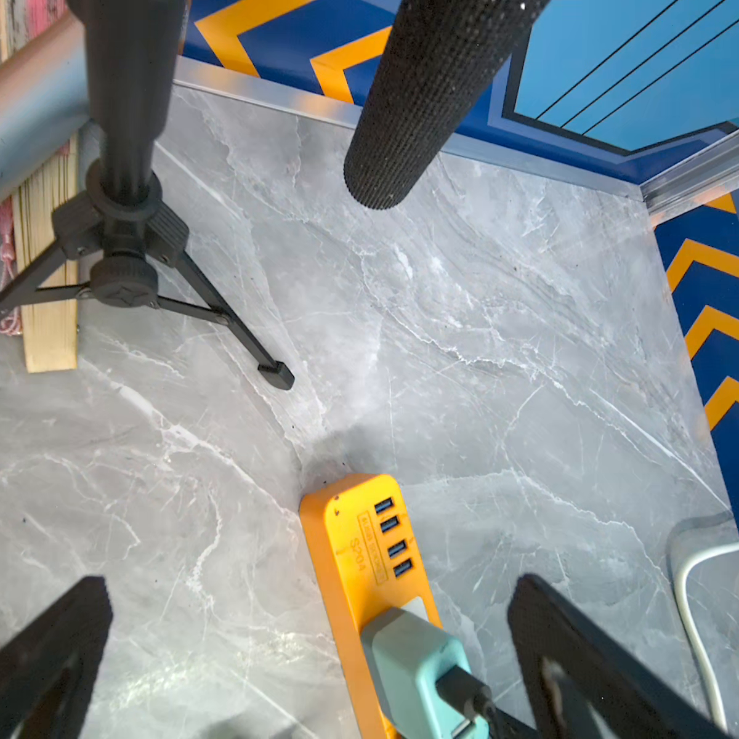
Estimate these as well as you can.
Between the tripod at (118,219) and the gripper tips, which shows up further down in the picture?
The gripper tips
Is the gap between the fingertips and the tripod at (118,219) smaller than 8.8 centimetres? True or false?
False
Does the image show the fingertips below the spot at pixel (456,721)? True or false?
False
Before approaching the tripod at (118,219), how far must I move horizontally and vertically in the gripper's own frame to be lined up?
6.2 centimetres to the left and 6.7 centimetres up
